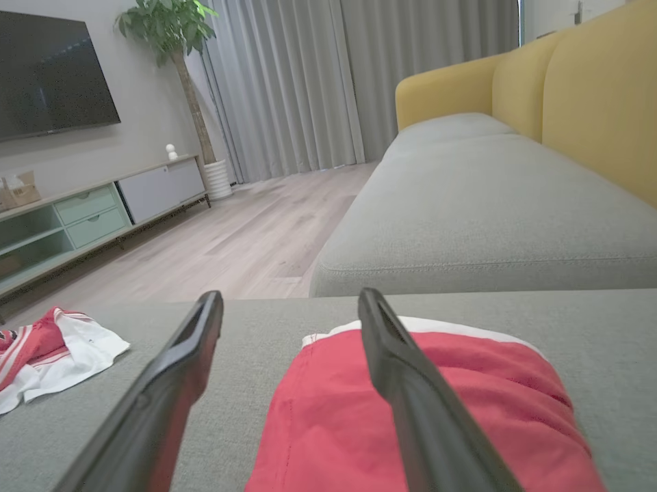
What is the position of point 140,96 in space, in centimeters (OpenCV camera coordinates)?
(-161.9, -130.5, 282.4)

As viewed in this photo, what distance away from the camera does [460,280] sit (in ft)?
1.749

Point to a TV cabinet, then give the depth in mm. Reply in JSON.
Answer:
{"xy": [52, 233], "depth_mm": 1744}

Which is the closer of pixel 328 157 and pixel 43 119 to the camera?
pixel 43 119

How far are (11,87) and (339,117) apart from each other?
103.63 inches

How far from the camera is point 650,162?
65.6cm

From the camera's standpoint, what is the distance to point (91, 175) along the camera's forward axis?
2.326 meters

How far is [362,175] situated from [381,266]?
2.505 metres

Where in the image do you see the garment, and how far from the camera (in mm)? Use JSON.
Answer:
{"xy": [506, 412], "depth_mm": 170}

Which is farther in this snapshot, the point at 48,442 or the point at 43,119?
the point at 43,119

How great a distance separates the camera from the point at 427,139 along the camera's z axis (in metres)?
1.640

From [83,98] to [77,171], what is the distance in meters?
0.505

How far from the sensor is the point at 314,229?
189.3 cm

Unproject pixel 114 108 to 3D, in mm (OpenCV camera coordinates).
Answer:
(-1627, -1061, 2460)

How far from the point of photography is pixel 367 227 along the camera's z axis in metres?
0.687

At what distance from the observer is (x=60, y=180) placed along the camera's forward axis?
2.106m

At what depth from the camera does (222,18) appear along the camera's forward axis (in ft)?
11.363

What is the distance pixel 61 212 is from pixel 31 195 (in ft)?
0.616

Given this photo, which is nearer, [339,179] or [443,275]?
[443,275]
